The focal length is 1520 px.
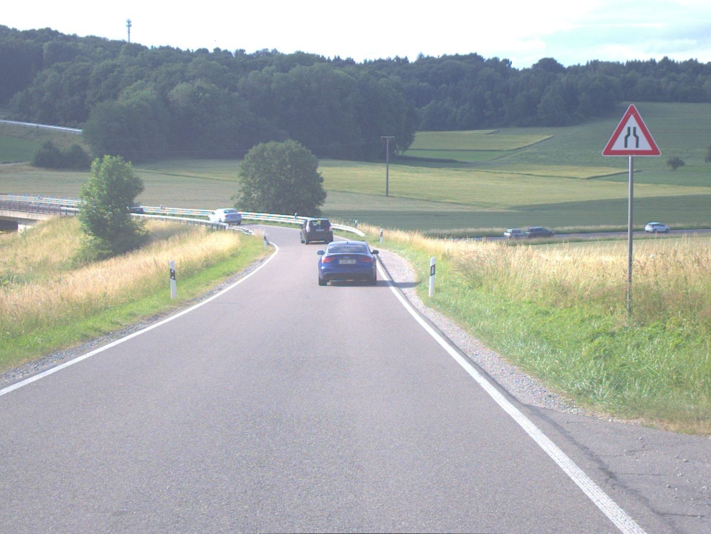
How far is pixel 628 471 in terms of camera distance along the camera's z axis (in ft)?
33.2

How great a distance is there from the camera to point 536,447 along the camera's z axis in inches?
439

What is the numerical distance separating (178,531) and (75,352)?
13.8 metres

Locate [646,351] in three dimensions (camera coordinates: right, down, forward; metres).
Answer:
(3.58, 1.03, 18.74)

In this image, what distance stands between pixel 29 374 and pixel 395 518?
1049cm

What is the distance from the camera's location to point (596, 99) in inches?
861

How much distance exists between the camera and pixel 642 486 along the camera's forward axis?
379 inches

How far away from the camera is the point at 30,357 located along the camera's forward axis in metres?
19.8

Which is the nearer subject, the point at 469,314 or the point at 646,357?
the point at 646,357

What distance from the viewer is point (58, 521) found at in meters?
8.26

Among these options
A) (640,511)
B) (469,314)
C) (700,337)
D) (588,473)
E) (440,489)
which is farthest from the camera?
(469,314)

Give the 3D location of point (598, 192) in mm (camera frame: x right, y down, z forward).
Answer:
(3511, -1075, 21932)

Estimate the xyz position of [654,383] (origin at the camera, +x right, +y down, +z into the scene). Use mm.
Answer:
(3042, 1176, 15457)

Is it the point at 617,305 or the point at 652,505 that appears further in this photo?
the point at 617,305

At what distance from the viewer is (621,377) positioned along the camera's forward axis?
16010 millimetres

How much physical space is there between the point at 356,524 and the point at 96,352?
1340cm

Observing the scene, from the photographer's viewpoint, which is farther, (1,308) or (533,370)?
(1,308)

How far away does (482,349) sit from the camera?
2233 centimetres

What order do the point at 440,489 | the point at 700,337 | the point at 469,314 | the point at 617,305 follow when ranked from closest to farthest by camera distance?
the point at 440,489 < the point at 700,337 < the point at 617,305 < the point at 469,314

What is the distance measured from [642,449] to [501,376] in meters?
6.65

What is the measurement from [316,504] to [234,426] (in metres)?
3.87

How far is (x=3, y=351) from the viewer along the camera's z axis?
20162mm

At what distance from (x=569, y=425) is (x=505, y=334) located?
11.1m
